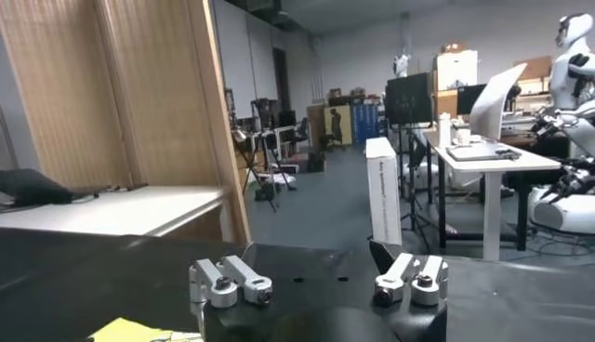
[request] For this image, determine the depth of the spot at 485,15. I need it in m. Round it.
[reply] 6.08 meters.
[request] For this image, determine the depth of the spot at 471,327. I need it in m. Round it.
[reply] 0.41 meters.
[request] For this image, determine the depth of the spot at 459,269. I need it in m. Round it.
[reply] 0.54 meters.
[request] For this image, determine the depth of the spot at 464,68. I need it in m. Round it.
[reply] 6.16 meters.
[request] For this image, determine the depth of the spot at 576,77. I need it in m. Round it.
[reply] 2.12 meters.
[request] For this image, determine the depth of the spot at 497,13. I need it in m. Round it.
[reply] 5.99 meters.
